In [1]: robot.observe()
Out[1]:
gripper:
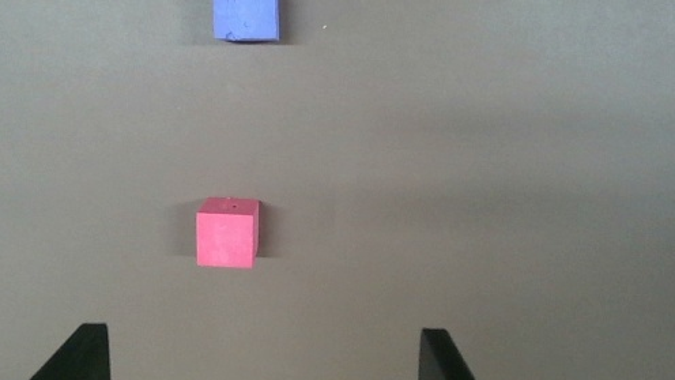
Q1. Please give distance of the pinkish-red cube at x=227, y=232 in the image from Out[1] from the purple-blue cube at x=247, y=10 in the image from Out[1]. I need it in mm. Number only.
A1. 226

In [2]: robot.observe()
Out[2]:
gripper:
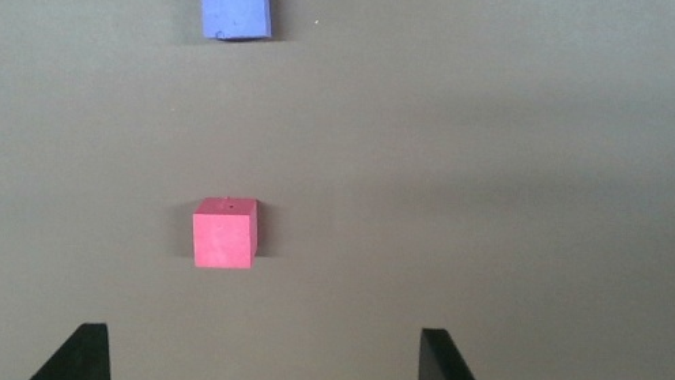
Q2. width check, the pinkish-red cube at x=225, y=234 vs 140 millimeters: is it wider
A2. no

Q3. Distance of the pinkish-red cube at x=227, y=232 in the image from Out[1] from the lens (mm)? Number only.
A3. 554

